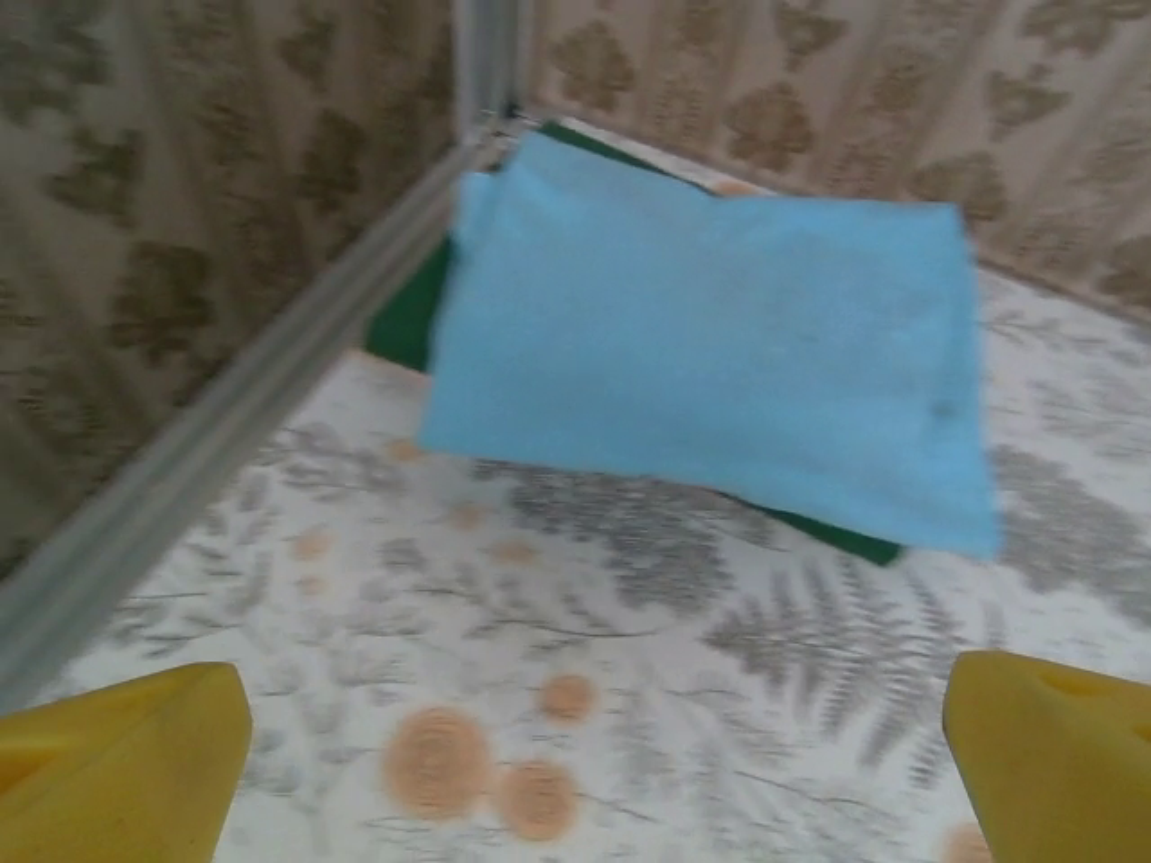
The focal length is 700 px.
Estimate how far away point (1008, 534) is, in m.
0.36
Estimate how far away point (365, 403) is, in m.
0.35
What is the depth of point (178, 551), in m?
0.30
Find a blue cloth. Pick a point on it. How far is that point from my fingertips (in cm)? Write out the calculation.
Where the fingertips would meet: pixel (595, 688), depth ≈ 9.4 cm
Blue cloth: pixel (774, 351), depth ≈ 32.3 cm
Forward = object depth - fingertip depth = 32.3 - 9.4 = 22.9 cm
Right of the fingertips ≈ 8.7 cm
Down from the fingertips ≈ -7.2 cm
Total distance = √(forward² + right² + down²) = √(22.9² + 8.7² + (-7.2)²) = 25.5 cm
